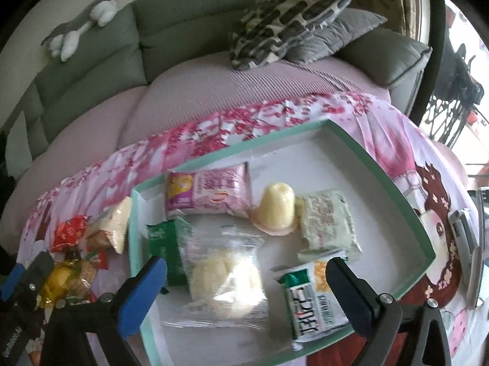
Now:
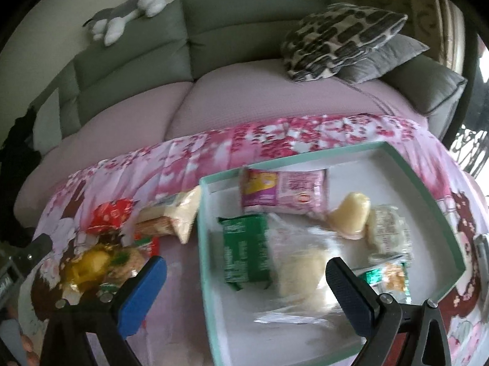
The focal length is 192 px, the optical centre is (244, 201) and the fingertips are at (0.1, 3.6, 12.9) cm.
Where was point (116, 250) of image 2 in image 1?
[74, 265]
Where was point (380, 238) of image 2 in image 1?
[313, 231]
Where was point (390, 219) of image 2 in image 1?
[327, 207]
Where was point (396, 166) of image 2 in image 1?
[343, 145]
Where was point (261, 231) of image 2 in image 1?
[175, 236]
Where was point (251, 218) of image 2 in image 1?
[170, 223]
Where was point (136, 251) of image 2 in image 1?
[88, 264]
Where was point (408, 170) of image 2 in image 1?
[356, 147]
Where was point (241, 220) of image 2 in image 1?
[162, 226]
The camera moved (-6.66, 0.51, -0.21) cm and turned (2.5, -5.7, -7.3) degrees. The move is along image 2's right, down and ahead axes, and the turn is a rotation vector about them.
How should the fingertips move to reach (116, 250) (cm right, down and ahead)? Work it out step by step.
In image 1: (74, 265)
Lens distortion: too large to triangulate
Depth ≈ 21.6 cm
Right of the camera ≈ -17.7 cm
Down from the camera ≈ 6.8 cm
Offset = (right, down, depth) − fingertips = (-17.7, 6.8, 21.6) − (0.1, 3.6, 12.9) = (-17.8, 3.2, 8.7) cm
Between the fingers? no
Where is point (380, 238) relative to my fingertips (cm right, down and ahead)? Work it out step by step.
In image 1: (313, 231)
Lens distortion: too large to triangulate
Depth ≈ 16.0 cm
Right of the camera ≈ 14.1 cm
Down from the camera ≈ 3.8 cm
Offset = (right, down, depth) − fingertips = (14.1, 3.8, 16.0) − (0.1, 3.6, 12.9) = (14.0, 0.2, 3.1) cm
Between the fingers? no
